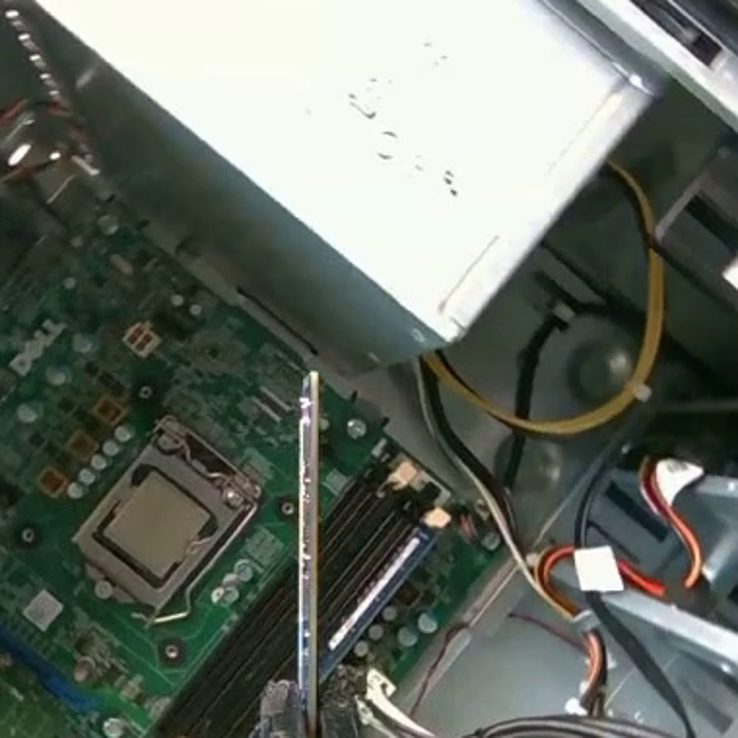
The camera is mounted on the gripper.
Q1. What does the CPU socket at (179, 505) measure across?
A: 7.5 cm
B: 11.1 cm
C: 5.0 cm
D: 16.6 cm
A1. C

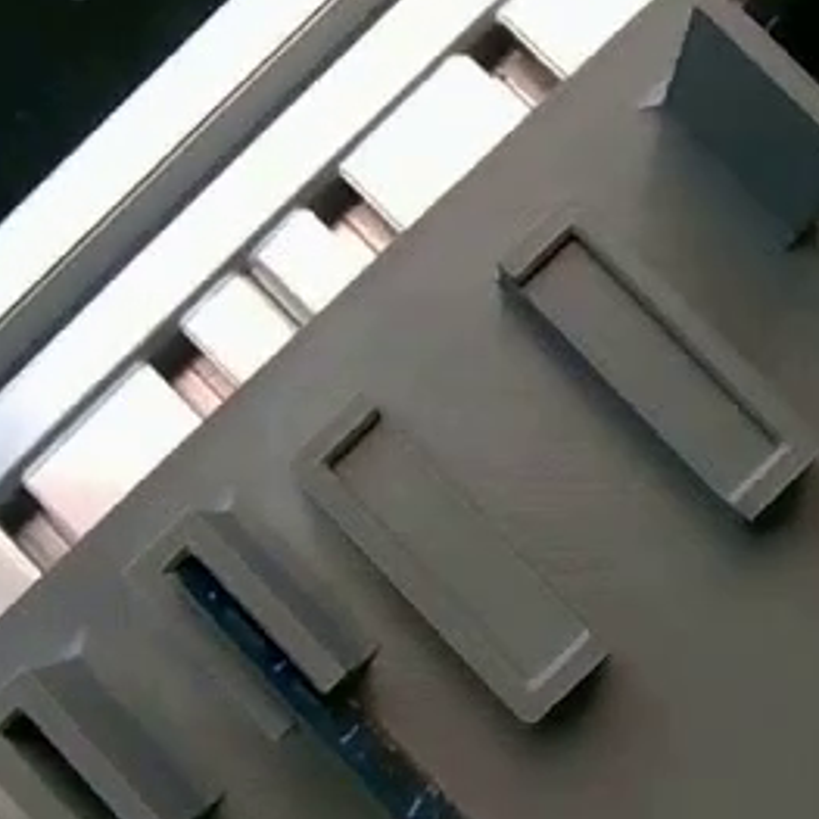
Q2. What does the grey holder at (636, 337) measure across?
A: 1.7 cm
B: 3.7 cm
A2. A

